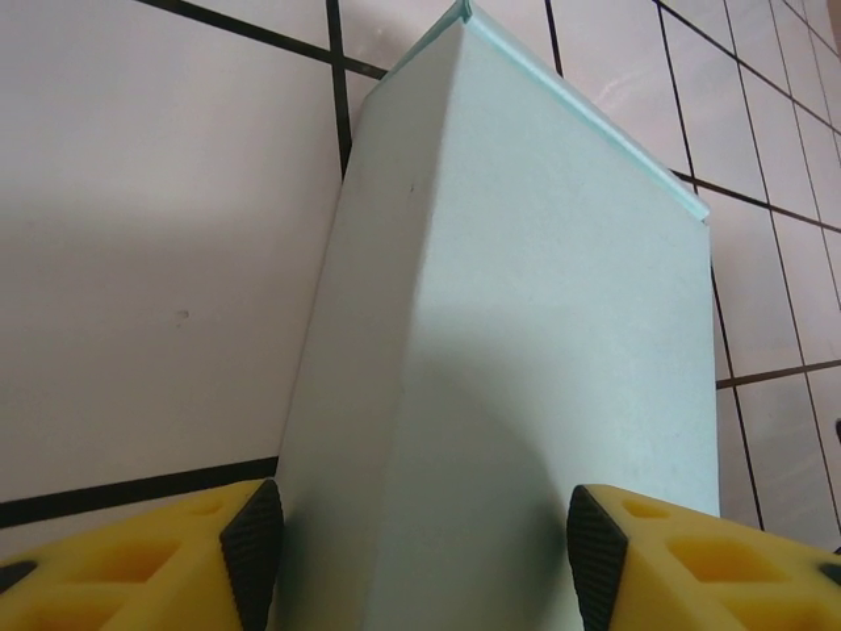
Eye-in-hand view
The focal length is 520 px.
Seen from the wrist camera, the light blue block is offset from the fingertips by 0.016m to the right.
From the lens, the light blue block is about 0.098m away.
